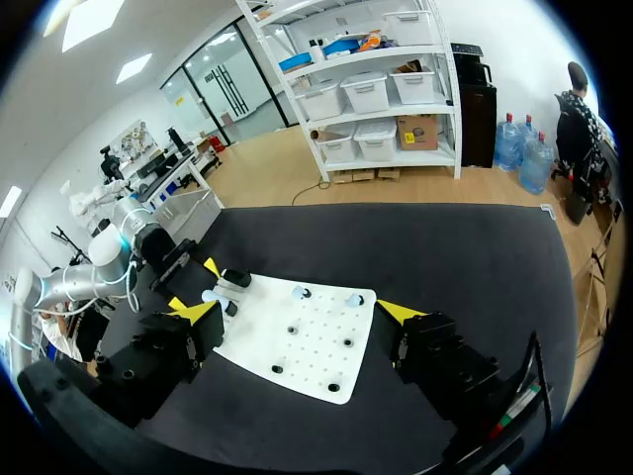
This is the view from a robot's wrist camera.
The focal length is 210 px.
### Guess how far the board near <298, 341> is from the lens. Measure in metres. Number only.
0.256

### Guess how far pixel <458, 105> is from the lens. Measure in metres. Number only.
0.878

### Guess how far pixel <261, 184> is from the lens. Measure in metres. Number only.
2.333

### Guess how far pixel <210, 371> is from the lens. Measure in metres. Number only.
0.264

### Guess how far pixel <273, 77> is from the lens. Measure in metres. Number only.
2.784

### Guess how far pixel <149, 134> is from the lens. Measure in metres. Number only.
3.238

